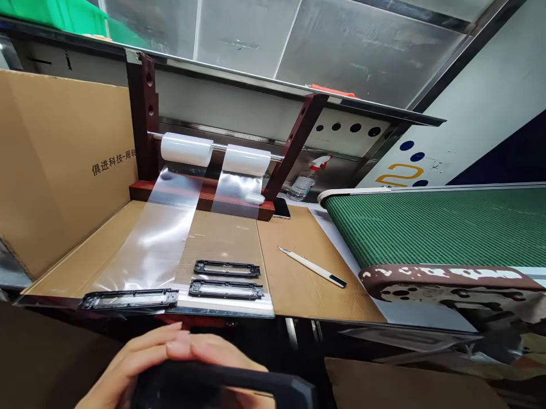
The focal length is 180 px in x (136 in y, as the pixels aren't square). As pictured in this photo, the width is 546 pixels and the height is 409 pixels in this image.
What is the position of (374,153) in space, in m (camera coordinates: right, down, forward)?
(0.344, -0.235, 0.688)

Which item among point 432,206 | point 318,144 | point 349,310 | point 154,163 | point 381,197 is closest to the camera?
point 349,310

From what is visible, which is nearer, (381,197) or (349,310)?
(349,310)

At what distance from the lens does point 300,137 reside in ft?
1.36

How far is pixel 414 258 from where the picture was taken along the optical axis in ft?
1.19

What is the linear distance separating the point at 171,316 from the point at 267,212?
356mm

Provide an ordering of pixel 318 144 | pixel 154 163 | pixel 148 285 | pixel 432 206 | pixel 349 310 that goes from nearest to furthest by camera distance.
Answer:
pixel 148 285
pixel 349 310
pixel 154 163
pixel 432 206
pixel 318 144

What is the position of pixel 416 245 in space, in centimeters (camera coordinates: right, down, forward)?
(26.6, 10.3, 39.7)

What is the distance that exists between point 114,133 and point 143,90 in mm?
129

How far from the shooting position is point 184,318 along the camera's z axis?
26.9 cm

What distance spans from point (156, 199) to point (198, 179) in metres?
0.13

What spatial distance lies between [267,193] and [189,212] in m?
0.24

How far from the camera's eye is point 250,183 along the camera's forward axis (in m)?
0.46

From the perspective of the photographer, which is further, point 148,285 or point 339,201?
point 339,201

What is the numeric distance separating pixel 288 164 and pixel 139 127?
0.37 metres

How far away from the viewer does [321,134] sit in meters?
0.64

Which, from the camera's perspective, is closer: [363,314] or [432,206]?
[363,314]

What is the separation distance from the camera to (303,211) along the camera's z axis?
0.67 meters

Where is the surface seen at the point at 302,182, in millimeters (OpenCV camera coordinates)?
(108, -111, 705)

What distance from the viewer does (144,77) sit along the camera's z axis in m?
0.29

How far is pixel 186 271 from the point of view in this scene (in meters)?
0.29

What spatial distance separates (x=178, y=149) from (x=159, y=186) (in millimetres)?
128

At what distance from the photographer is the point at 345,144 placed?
26.57 inches
